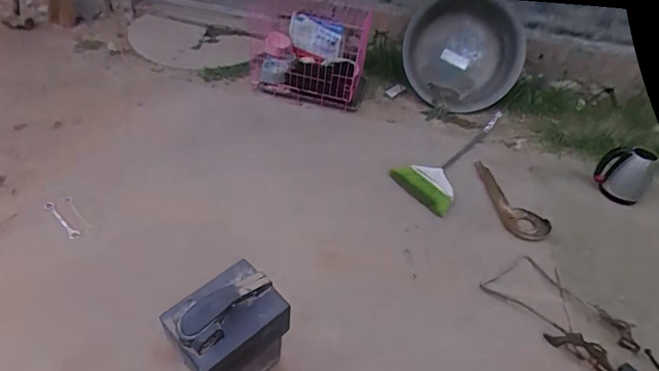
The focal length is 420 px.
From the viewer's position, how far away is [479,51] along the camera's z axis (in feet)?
5.821

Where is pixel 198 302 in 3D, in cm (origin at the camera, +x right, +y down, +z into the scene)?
(-25.5, 22.7, 82.1)

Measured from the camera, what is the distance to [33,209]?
140.3 centimetres

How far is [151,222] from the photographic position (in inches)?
56.55

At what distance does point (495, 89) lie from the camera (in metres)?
1.749

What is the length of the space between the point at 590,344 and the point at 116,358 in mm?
1234

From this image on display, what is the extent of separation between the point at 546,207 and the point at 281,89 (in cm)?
111.5

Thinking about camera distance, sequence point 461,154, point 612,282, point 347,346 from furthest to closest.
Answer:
point 461,154 > point 612,282 > point 347,346

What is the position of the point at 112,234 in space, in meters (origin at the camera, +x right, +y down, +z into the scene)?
(-0.712, 0.161, 1.393)

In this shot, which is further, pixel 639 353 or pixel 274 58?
pixel 274 58

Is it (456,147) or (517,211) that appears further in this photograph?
(456,147)

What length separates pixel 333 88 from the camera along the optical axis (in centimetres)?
157.5

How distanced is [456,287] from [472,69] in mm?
1005

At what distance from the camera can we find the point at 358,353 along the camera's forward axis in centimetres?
111.9

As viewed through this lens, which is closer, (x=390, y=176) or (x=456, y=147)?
(x=390, y=176)

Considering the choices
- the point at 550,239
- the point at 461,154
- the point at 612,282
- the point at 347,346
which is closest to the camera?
the point at 347,346

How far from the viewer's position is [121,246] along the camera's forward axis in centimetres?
138.8

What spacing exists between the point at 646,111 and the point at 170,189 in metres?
1.925

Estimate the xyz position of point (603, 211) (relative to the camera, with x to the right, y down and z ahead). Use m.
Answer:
(0.947, 0.092, 1.467)

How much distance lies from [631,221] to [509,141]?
0.495 m

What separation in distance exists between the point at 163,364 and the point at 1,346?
1.362 ft

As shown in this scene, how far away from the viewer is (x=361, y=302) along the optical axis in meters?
1.196

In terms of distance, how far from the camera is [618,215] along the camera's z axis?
145.7cm
